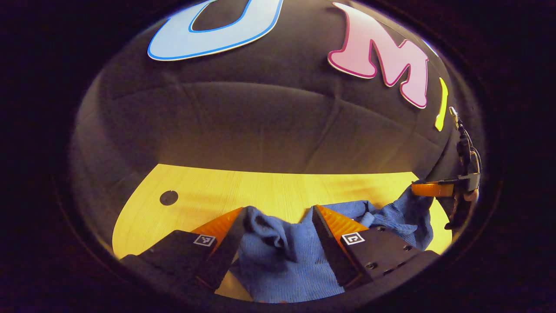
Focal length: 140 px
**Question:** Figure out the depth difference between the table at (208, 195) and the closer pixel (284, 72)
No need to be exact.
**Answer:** ~0.13 meters.

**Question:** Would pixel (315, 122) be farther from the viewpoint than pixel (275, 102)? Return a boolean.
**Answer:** True

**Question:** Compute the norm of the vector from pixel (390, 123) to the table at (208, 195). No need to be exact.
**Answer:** ~0.53 meters.

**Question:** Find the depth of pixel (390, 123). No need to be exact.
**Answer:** ~0.26 meters.

